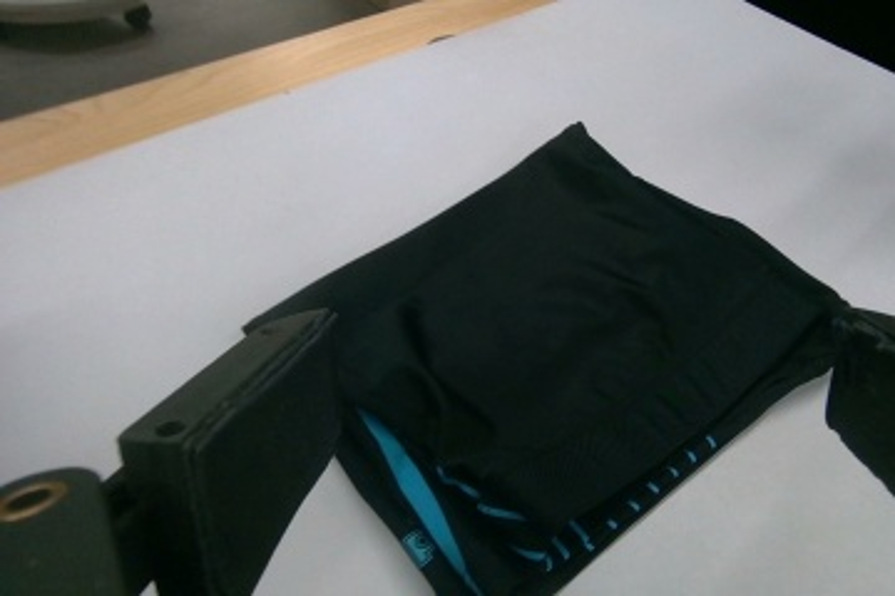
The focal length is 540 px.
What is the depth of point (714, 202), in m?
0.315
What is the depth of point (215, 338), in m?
0.229
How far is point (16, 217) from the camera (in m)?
0.260
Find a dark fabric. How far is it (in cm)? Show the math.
Position in the image: (580, 329)
Endpoints: (360, 491), (703, 212)
Size in pixels = sqrt((703 - 360)^2 + (491 - 212)^2) = 442 px
Physical size ≈ 19.4 cm
Distance from the camera = focal length * physical size / size in pixels = 540 * 19.4 / 442 = 23.7 cm
